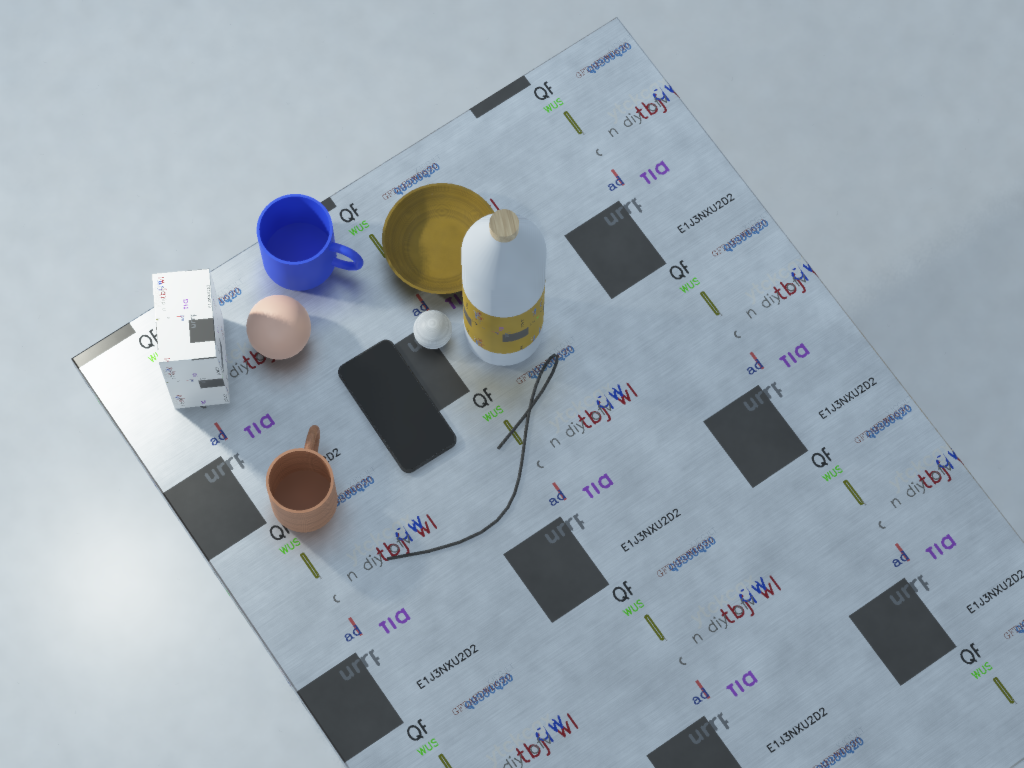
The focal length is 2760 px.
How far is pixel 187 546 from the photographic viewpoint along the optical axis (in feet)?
11.868

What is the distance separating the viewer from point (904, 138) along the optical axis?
12.500ft

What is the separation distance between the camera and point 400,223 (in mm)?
3093

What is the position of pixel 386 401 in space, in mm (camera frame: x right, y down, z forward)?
(-138, 19, 3035)

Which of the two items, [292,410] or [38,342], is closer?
[292,410]

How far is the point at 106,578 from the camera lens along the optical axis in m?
3.603

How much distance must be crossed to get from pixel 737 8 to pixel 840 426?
3.328 ft

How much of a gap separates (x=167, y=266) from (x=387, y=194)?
704 mm

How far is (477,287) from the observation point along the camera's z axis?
9.360 feet

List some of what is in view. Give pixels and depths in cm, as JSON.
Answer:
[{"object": "bottle", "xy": [503, 287], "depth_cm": 283.4}, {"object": "ball", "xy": [278, 327], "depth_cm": 299.8}]

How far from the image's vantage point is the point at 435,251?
309.6 cm

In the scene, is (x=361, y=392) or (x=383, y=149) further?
(x=383, y=149)

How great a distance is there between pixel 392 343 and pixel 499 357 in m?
0.122

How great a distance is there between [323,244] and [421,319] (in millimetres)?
155

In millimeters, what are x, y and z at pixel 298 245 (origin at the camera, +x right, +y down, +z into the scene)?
(-239, -155, 3098)

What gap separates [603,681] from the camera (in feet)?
9.657

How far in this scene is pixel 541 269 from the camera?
2.844m

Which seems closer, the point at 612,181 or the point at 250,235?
the point at 612,181
